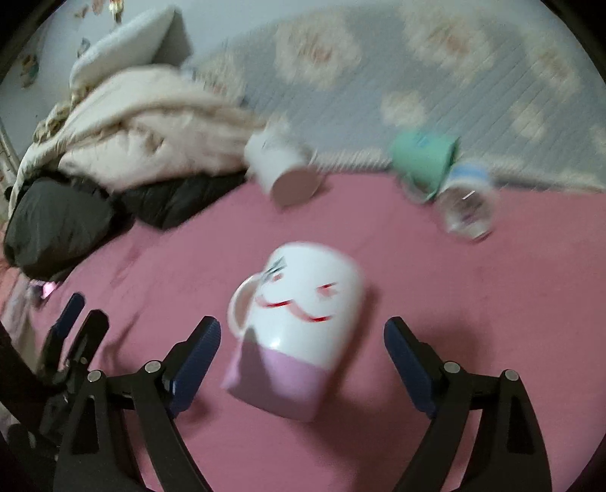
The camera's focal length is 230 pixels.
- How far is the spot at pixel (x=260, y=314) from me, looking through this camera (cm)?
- 14.1 cm
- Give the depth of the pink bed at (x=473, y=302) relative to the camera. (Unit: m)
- 0.191 m
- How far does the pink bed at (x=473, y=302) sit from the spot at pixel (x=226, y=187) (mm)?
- 413 mm
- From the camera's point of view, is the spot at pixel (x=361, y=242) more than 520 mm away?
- no
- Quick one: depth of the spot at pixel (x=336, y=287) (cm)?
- 14.6 cm
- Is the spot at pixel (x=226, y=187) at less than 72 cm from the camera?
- yes
